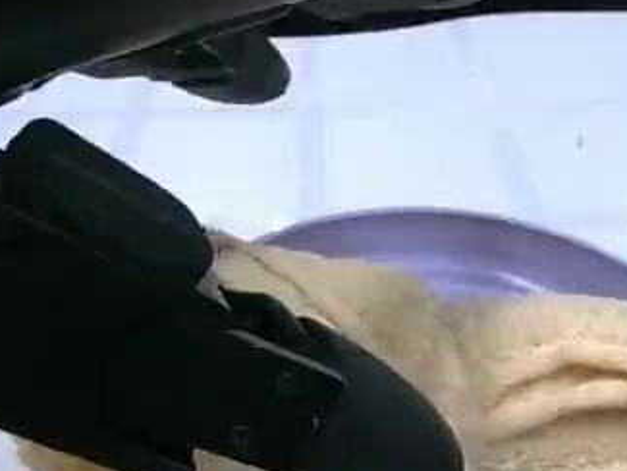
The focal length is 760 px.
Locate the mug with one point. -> No mug visible.
Point to the towel. -> (583, 415)
